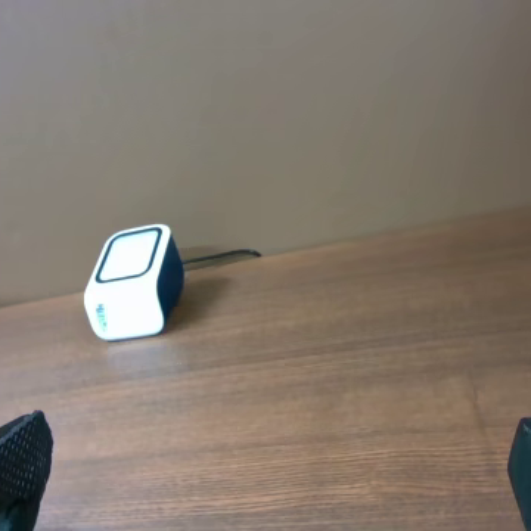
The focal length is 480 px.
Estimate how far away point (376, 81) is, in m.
0.536
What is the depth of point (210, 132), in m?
0.578
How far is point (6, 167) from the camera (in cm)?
62.0
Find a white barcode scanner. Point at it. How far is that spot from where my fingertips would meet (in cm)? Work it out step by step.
Where the fingertips would meet: pixel (279, 439), depth ≈ 9.5 cm
White barcode scanner: pixel (134, 285), depth ≈ 51.1 cm
Ahead = object depth − fingertip depth = 51.1 − 9.5 = 41.6 cm
Right of the fingertips ≈ -15.5 cm
Down from the fingertips ≈ -1.2 cm
Total distance = √(ahead² + right² + down²) = √(41.6² + (-15.5)² + (-1.2)²) = 44.4 cm
